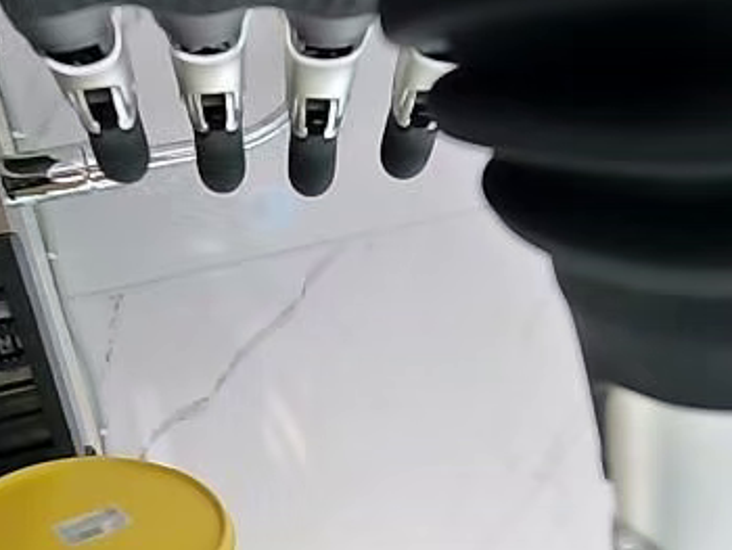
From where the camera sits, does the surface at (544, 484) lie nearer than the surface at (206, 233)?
No.
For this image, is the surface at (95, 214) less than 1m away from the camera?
Yes.
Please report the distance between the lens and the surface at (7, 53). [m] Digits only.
0.62
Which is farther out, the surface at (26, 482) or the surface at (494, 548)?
surface at (494, 548)
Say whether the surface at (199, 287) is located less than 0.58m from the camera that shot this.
No.
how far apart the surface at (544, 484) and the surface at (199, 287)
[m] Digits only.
0.58
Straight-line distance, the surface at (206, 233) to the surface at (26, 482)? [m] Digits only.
0.37
